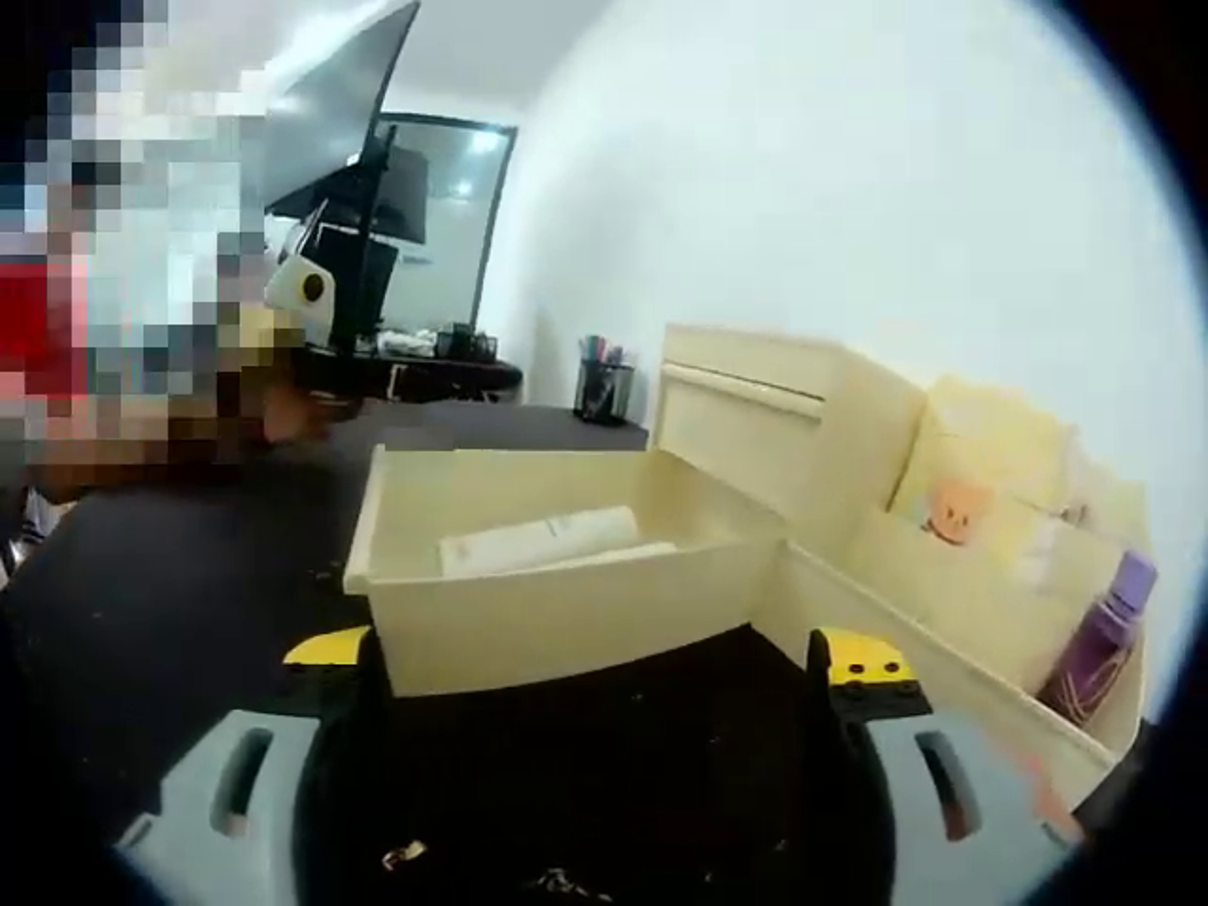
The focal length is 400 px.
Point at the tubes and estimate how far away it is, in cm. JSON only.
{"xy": [538, 542], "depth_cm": 20.9}
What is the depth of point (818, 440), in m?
0.16
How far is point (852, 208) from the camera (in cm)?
30.0
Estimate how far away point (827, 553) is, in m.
0.19
